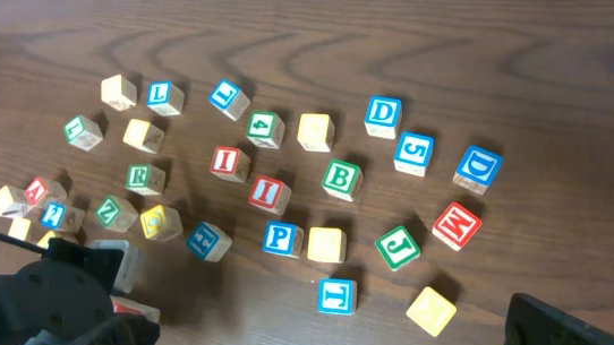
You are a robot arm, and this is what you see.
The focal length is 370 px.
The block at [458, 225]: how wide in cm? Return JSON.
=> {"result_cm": 3.0}
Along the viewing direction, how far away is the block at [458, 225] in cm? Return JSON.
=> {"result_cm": 31.5}
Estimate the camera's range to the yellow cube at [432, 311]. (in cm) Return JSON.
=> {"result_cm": 30.6}
